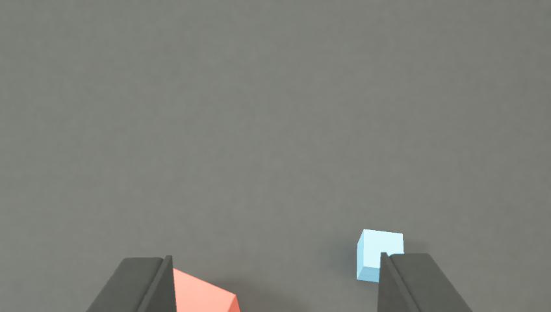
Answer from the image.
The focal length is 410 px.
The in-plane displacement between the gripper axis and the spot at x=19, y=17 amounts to ten inches to the left and four inches up.
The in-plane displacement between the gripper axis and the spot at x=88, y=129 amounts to six inches to the left and one inch up.
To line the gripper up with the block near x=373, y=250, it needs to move two inches to the right.
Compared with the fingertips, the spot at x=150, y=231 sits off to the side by three inches to the left.
